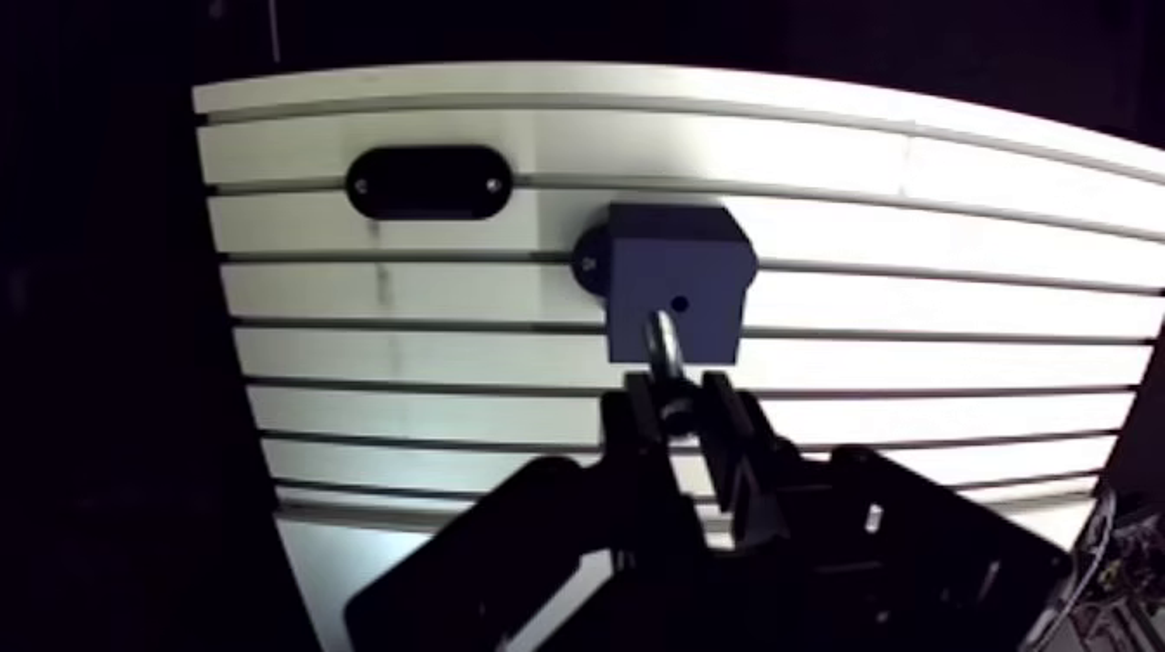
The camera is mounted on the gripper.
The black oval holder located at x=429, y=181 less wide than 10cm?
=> Yes
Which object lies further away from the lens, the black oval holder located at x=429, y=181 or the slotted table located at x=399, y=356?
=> The slotted table
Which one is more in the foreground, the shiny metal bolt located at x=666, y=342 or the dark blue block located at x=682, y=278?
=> The shiny metal bolt
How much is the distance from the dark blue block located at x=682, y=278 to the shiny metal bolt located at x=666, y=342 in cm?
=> 16.3cm
